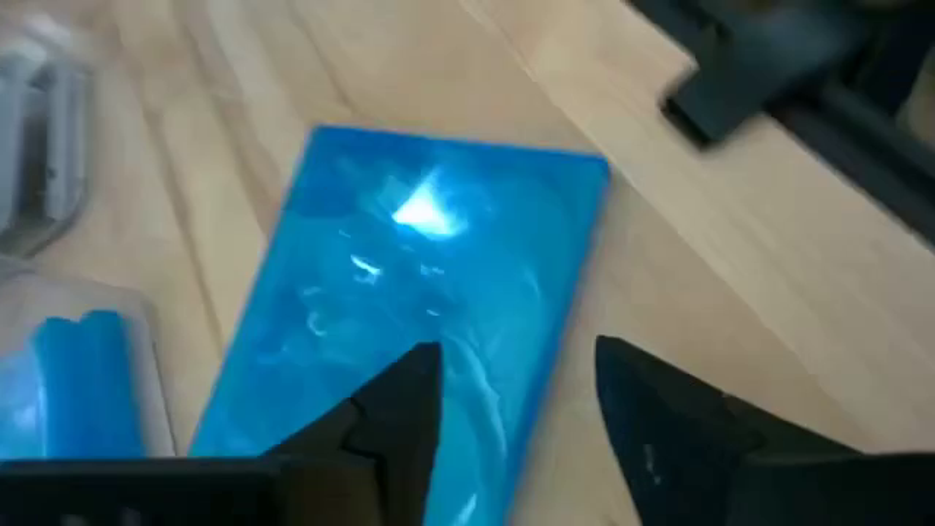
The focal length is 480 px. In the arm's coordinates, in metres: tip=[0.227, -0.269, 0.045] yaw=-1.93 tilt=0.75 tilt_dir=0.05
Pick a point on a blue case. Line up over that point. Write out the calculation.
Blue case: at (430, 246)
Spot straight below the gripper: (559, 374)
Error right in the image ≈ -0.044 m
Error up in the image ≈ 0.049 m
Image right, in the arm's axes = (cos(yaw), sin(yaw)) = (cos(-1.93), sin(-1.93)) = (-0.352, -0.936)
Image up, in the arm's axes = (-sin(yaw), cos(yaw)) = (0.936, -0.352)
Move = error right · image right + error up · image up = -0.044 · (-0.352, -0.936) + 0.049 · (0.936, -0.352) = (0.061, 0.024) m
Target = tip + move = (0.227, -0.269) + (0.061, 0.024) = (0.288, -0.245) m
Distance to move = √(0.061² + 0.024²) = 0.066 m
Lined up before moving (within 0.02 m)? 0.066 ≥ 0.02, so no
